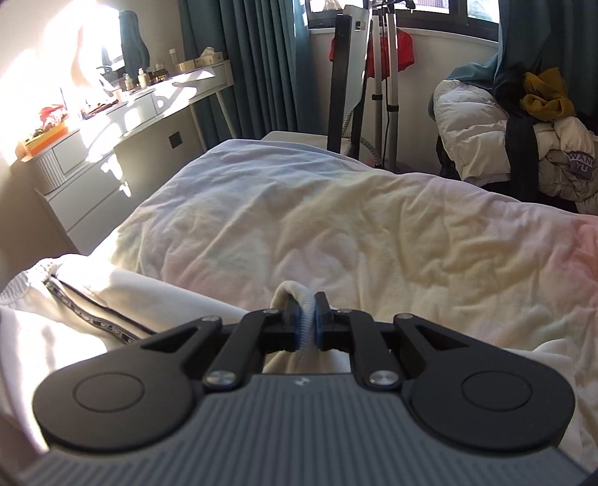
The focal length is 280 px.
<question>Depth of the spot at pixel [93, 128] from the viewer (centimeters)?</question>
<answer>Close to 78.1 centimeters.</answer>
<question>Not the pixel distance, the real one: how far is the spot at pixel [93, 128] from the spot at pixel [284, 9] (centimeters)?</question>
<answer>Straight line: 103.3 centimeters.</answer>
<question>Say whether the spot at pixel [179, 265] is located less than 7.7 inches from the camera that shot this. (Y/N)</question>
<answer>N</answer>
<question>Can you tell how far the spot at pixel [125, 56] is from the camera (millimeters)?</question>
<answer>Depth: 1029 millimeters.</answer>
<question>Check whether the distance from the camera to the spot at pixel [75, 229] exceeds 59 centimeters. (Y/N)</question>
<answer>Y</answer>
